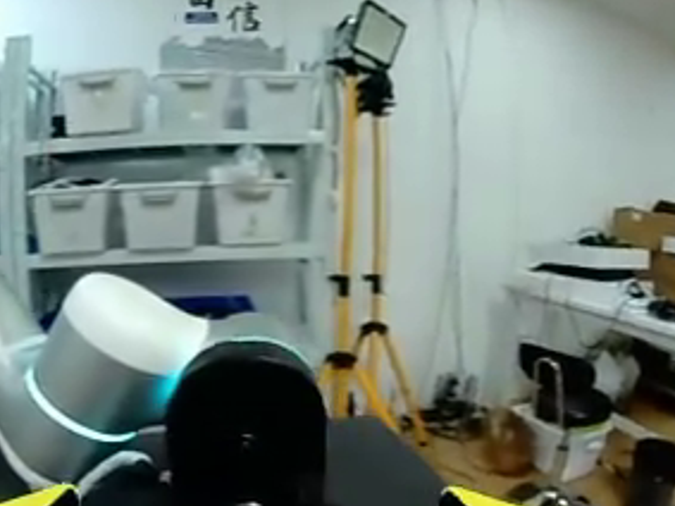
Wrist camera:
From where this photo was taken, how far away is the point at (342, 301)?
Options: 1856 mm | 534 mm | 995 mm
1856 mm
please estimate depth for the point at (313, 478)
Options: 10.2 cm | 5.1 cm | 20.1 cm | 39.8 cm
20.1 cm
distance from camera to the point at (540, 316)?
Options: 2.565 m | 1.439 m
2.565 m
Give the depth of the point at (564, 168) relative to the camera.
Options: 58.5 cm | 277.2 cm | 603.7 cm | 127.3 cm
277.2 cm
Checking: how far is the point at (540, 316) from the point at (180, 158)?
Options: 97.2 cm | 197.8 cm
197.8 cm
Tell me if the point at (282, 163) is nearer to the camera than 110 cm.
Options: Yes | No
No
